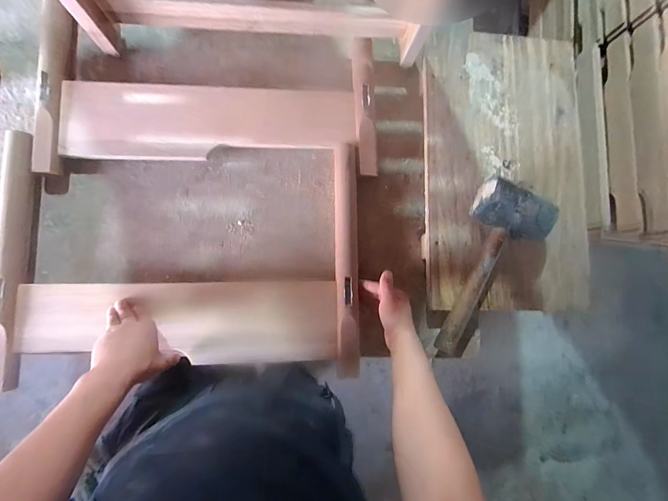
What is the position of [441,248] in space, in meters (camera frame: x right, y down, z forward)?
(0.215, -0.003, 0.639)

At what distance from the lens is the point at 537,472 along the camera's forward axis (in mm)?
1343

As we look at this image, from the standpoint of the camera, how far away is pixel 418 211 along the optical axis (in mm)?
690

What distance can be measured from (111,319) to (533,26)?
6.200 ft

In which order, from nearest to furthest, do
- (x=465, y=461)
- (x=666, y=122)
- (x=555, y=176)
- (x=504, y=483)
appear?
(x=465, y=461) → (x=555, y=176) → (x=666, y=122) → (x=504, y=483)

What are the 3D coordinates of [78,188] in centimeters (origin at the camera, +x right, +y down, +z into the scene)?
(-49.4, -12.0, 61.9)

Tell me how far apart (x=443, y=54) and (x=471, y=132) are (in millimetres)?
186

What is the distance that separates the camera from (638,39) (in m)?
0.93

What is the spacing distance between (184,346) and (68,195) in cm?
37.0

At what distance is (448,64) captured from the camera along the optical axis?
690 millimetres

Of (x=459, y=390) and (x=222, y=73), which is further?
(x=459, y=390)

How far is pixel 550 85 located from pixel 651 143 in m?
0.42

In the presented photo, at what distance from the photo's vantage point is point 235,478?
27.8 cm

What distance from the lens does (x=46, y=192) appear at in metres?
0.61

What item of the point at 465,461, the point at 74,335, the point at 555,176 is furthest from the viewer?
the point at 555,176

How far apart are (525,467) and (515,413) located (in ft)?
0.72

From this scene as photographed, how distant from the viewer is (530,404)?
1.36m

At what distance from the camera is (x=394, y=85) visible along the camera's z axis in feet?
2.37

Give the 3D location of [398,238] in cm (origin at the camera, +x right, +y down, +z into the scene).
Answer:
(13.6, -2.5, 67.1)

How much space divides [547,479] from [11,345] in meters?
1.84

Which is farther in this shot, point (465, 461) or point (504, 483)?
point (504, 483)

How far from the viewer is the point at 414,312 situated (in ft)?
2.19

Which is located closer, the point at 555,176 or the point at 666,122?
the point at 555,176
